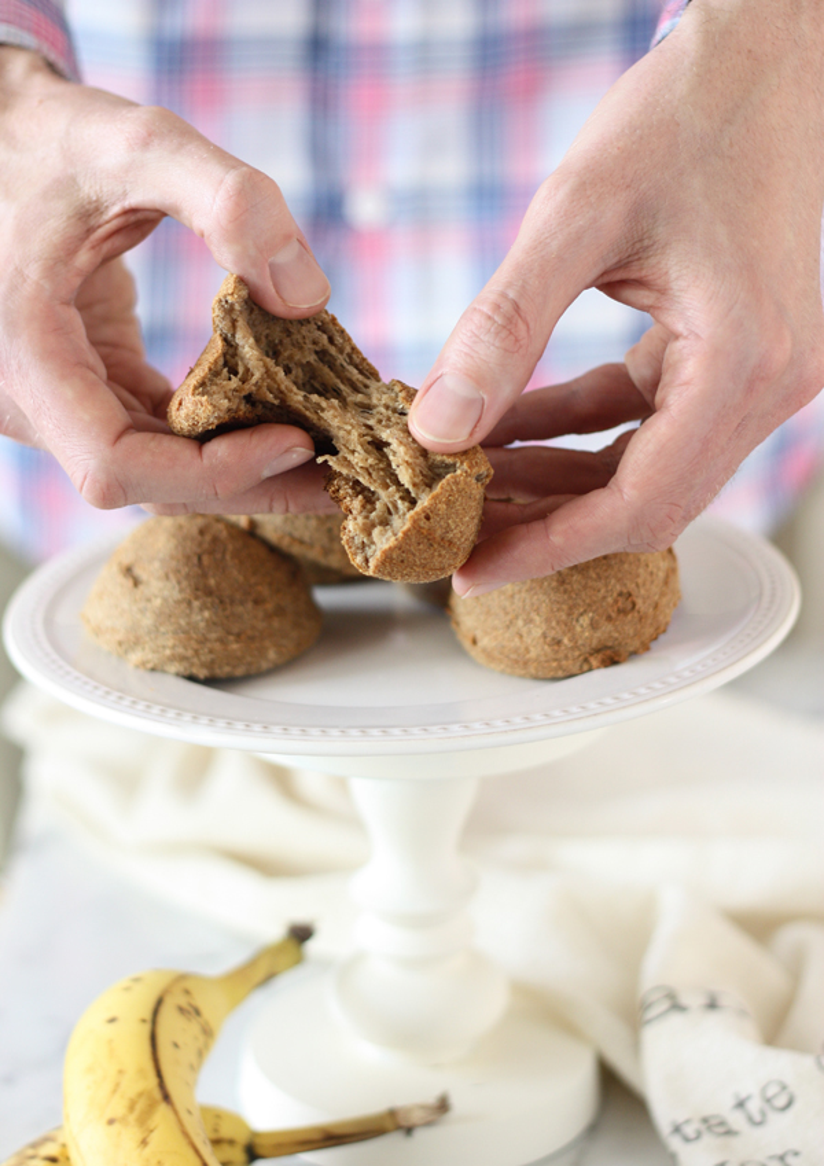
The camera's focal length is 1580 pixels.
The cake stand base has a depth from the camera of 0.48 m.
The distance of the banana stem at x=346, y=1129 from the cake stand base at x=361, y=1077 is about 0.03 m.
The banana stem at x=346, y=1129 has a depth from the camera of 0.45 m.
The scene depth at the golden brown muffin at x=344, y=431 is 0.40 m.
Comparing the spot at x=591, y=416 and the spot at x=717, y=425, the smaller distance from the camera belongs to the spot at x=717, y=425.
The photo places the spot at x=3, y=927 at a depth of 0.56 m.
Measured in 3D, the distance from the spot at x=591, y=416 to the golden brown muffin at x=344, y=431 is 0.10 m.
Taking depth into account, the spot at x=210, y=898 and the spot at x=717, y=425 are 0.27 m apart.
